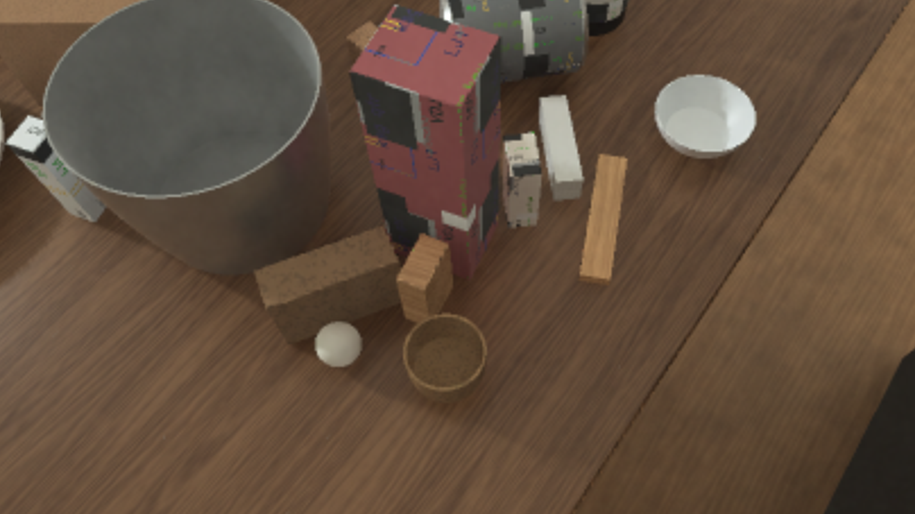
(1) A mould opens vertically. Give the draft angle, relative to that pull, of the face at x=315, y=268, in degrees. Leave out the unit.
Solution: 90
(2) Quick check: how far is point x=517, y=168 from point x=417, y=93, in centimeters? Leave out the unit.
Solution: 14
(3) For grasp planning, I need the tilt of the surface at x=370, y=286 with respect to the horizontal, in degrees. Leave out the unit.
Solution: 90
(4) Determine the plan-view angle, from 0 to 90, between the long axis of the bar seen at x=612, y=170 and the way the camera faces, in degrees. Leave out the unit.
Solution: 16
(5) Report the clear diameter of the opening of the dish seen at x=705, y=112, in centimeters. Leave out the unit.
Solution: 8
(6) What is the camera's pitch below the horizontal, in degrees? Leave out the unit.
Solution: 59
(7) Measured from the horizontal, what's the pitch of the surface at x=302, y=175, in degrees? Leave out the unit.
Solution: 83
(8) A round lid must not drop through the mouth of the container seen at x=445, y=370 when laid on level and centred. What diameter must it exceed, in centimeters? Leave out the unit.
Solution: 5
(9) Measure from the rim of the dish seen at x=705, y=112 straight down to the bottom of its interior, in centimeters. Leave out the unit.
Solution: 2
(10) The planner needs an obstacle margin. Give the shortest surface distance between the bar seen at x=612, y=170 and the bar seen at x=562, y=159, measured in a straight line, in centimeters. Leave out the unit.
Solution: 1
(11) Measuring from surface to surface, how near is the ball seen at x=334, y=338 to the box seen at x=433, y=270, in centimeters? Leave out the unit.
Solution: 4
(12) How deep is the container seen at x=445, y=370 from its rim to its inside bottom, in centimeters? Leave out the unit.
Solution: 3
